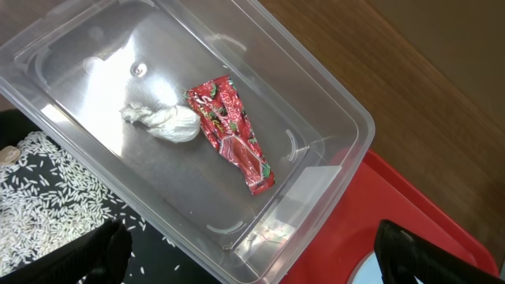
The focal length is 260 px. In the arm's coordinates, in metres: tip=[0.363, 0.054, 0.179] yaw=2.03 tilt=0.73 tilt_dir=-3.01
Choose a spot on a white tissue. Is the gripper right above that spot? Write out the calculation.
White tissue: pixel (172, 123)
Going straight down, the gripper lands at: (203, 213)
Gap right in the image ≈ -0.037 m
Gap up in the image ≈ 0.084 m
Image right, in the arm's axes = (cos(yaw), sin(yaw)) = (cos(2.03), sin(2.03)) = (-0.443, 0.896)
Image up, in the arm's axes = (-sin(yaw), cos(yaw)) = (-0.896, -0.443)
Move = gap right × image right + gap up × image up = -0.037 × (-0.443, 0.896) + 0.084 × (-0.896, -0.443) = (-0.059, -0.070) m
Target = tip + move = (0.363, 0.054) + (-0.059, -0.070) = (0.304, -0.016) m
Length of the move = √((-0.059)² + (-0.070)²) = 0.092 m
Lined up (within 0.02 m)? 0.092 ≥ 0.02, so no
